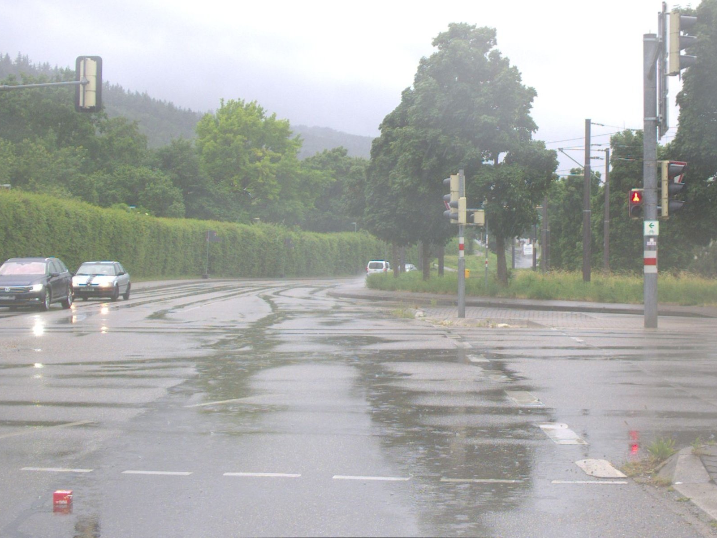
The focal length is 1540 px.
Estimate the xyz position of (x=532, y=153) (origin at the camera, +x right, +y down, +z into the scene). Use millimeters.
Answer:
(6210, -4111, 54965)

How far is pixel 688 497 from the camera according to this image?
9.44 metres

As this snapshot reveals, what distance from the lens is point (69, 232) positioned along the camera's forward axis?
6899 centimetres

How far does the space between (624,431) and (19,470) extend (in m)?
5.26

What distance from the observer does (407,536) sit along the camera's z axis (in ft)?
26.8

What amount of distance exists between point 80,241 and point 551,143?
2706 cm

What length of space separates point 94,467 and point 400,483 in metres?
2.24

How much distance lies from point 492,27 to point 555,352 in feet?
109

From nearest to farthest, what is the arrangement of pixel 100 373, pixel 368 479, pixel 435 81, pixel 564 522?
pixel 564 522, pixel 368 479, pixel 100 373, pixel 435 81

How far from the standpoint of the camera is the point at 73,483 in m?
9.77

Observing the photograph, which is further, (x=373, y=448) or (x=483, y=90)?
(x=483, y=90)

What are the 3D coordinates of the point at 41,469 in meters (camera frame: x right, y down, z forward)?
(-2.17, 1.36, 10.53)

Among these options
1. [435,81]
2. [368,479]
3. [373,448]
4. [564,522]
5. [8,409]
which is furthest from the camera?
[435,81]

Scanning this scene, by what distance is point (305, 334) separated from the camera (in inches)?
1090

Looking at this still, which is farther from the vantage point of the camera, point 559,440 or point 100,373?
point 100,373

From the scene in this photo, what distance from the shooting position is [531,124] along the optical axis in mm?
53944

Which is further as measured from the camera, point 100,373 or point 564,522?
point 100,373

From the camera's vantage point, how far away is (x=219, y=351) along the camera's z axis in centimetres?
2259

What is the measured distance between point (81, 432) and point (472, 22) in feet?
142

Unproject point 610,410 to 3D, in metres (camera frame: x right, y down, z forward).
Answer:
(2.38, 1.33, 14.52)

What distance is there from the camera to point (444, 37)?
54.7 meters

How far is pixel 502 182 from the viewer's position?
51.9m

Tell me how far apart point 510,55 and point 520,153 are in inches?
171
